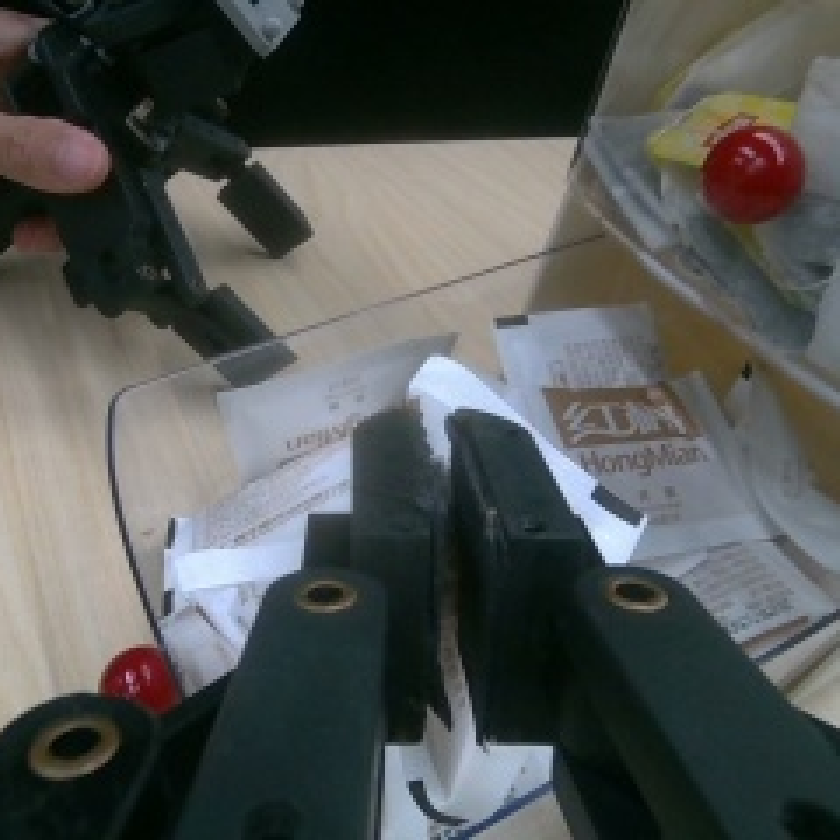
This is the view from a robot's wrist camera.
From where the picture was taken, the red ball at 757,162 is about 0.133 m away.
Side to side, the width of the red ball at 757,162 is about 0.016 m.
